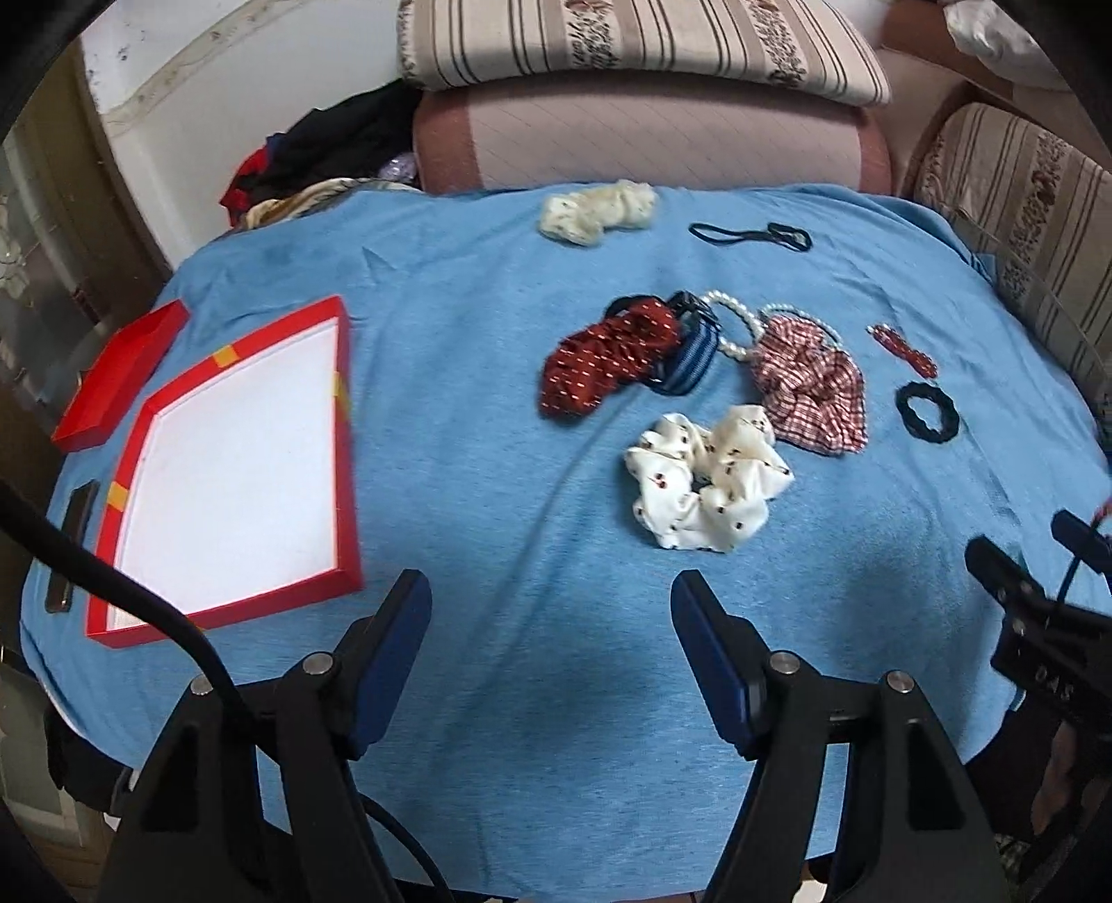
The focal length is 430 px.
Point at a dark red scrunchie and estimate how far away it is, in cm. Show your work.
Pixel: (611, 352)
Edges: (540, 399), (673, 313)
Size in the image = √((673 - 540)² + (399 - 313)²) = 158 px
Physical size ≈ 9.6 cm
Distance from the camera = focal length × physical size / size in the image = 430 × 9.6 / 158 = 26.1 cm
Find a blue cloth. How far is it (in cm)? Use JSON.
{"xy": [554, 757], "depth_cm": 15.5}
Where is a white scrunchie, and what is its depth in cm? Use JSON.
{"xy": [735, 456], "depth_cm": 18.3}
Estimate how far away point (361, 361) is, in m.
0.309
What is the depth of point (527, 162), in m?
0.496
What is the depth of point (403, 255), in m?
0.399
